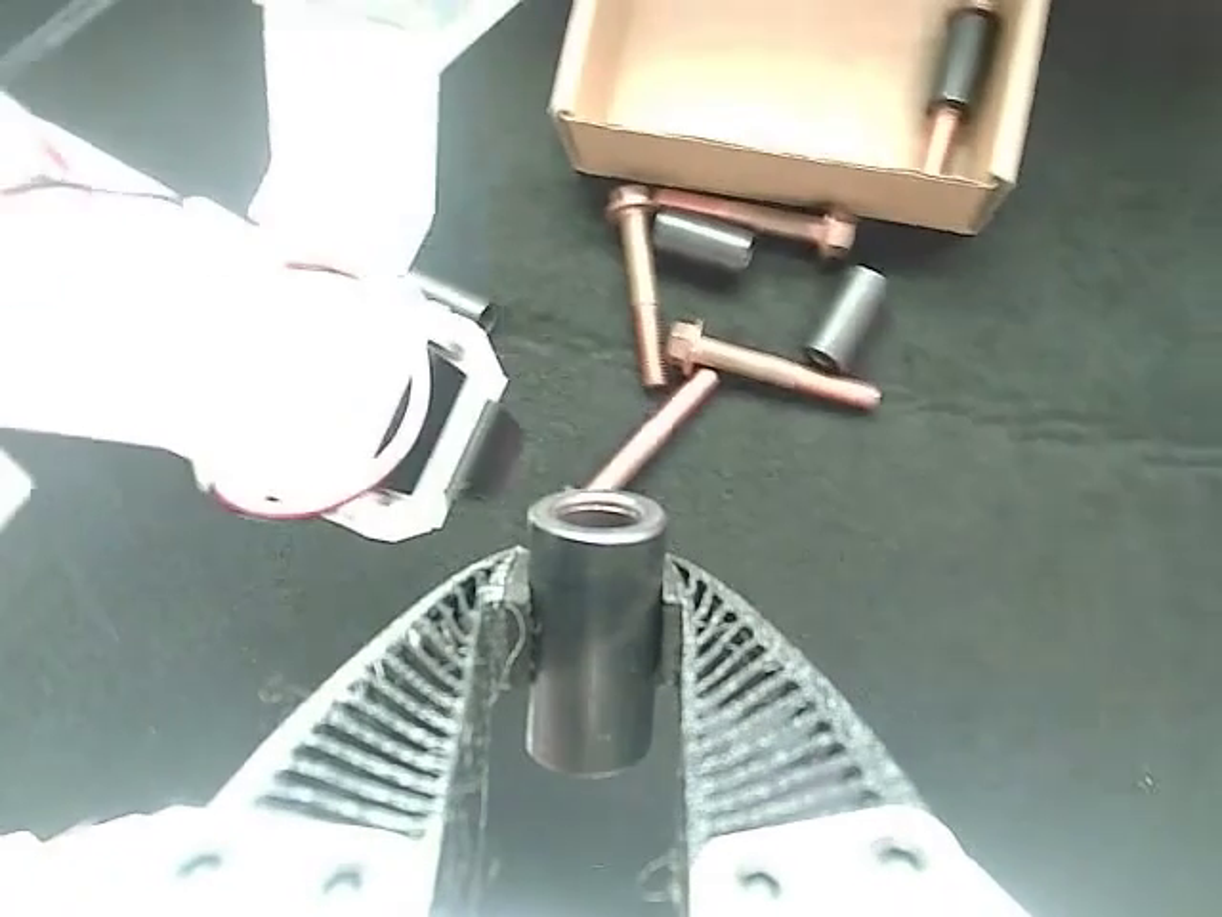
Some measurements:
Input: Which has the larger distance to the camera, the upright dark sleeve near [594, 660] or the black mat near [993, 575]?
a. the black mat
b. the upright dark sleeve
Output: a
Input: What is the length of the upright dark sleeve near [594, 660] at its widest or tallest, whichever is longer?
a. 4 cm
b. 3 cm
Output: a
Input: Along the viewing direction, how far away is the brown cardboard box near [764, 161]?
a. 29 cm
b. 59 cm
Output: a
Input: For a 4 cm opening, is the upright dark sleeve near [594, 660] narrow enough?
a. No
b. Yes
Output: b
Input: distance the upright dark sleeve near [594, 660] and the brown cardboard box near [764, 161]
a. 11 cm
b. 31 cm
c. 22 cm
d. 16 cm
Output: c
